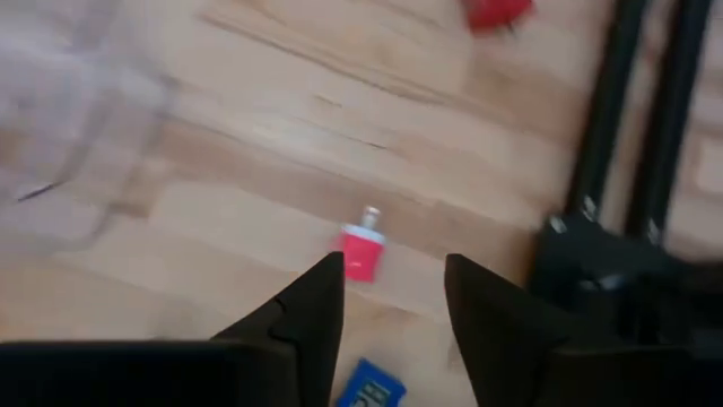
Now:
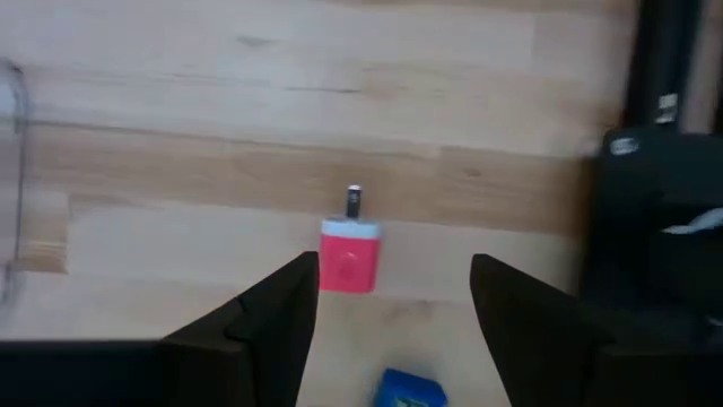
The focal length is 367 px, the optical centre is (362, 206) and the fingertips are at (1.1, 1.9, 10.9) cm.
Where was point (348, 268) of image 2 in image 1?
[359, 259]
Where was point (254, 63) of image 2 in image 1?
[321, 114]
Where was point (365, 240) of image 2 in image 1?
[374, 242]
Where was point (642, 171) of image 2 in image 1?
[569, 246]
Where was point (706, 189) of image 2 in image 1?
[610, 268]
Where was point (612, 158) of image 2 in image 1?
[549, 232]
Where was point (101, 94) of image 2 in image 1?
[219, 109]
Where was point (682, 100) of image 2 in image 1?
[600, 208]
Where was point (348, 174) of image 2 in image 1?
[367, 201]
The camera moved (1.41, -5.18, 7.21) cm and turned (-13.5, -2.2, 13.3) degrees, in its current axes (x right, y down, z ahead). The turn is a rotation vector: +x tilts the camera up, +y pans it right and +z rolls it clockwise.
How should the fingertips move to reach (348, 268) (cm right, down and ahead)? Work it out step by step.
Same point in image 1: (359, 259)
Lens distortion: small
Corrected for the turn = (359, 259) rotated by (13.5, 2.2, -13.3) degrees = (375, 170)
Parallax in y = 170 − 268 = -98 px
Pixels from centre = 170 − 206 = -36 px
Depth = (focal length × move down − pixels from centre × move ahead) / parallax = (367 × (-5.18) − (-36) × 7.21) / (-98) = (-1901.06 − (-259.56)) / (-98) = -1641.5 / (-98) = 16.8 cm
Right of the camera = (x − centre x) × depth / focal length = (348 − 362) × 16.8 / 367 = -0.6 cm
Down from the camera = (y − centre y) × depth / focal length = (268 − 206) × 16.8 / 367 = 2.8 cm
From the fingertips = (right, down, depth) − fingertips = (-0.6, 2.8, 16.8) − (1.1, 1.9, 10.9) = (-1.7, 0.9, 5.9) cm
Would closing now pinch that exact spot? no
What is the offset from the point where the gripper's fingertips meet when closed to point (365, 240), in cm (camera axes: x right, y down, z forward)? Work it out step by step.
Same point in image 1: (374, 242)
Lens distortion: small
Corrected for the turn = (374, 242) rotated by (13.5, 2.2, -13.3) degrees = (386, 150)
Parallax in y = 150 − 240 = -90 px
Pixels from centre = 150 − 206 = -56 px
Depth = (focal length × move down − pixels from centre × move ahead) / parallax = (367 × (-5.18) − (-56) × 7.21) / (-90) = (-1901.06 − (-403.76)) / (-90) = -1497.3 / (-90) = 16.6 cm
Right of the camera = (x − centre x) × depth / focal length = (365 − 362) × 16.6 / 367 = 0.1 cm
Down from the camera = (y − centre y) × depth / focal length = (240 − 206) × 16.6 / 367 = 1.5 cm
From the fingertips = (right, down, depth) − fingertips = (0.1, 1.5, 16.6) − (1.1, 1.9, 10.9) = (-1.0, -0.4, 5.7) cm
Would closing now pinch that exact spot? no
